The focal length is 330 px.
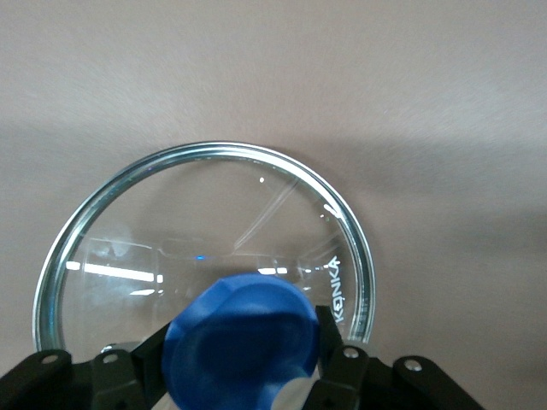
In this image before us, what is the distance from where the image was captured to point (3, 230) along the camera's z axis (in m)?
0.20

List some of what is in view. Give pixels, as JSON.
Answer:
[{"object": "clear glass lid", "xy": [205, 222]}]

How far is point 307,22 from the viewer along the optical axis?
0.597 ft

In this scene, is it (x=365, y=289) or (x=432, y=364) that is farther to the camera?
(x=365, y=289)

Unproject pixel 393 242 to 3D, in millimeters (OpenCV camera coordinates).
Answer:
(73, 21, 206)

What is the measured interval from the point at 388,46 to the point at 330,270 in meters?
0.13

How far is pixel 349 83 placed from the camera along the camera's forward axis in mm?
188

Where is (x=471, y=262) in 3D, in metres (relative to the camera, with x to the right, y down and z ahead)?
(0.124, 0.034, 0.209)

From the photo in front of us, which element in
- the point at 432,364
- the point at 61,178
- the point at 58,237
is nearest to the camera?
the point at 432,364

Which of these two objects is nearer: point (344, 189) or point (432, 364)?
point (432, 364)

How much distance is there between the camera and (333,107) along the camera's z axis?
0.19m

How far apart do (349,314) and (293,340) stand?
0.279 ft

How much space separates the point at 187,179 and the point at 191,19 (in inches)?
3.48

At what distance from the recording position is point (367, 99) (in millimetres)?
190

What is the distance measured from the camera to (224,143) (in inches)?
7.09

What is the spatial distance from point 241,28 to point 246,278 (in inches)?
5.47

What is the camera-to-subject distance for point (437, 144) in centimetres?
19.5

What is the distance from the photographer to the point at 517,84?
0.19 meters
